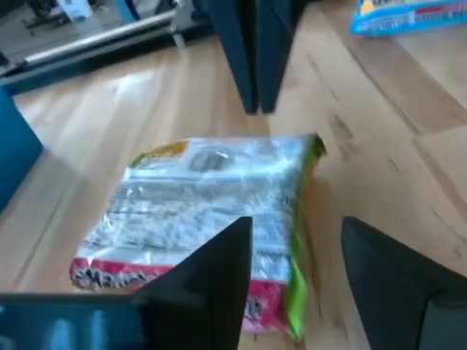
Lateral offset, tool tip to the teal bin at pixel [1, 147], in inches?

9.7 inches left.

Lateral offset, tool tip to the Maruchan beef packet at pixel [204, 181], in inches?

1.9 inches left.

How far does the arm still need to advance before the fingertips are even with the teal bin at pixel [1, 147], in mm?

167 millimeters.

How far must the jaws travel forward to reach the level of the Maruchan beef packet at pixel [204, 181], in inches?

2.6 inches.

